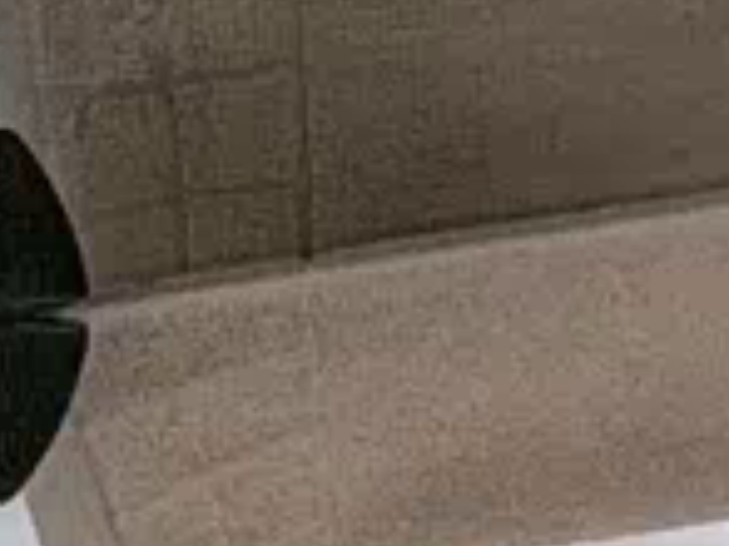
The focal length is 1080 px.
Point <448, 225> is at a depth of eleven inches.
From where the picture was taken, point <433, 538> is about twelve inches away.
Point <448, 225> and point <552, 354> are two inches apart.
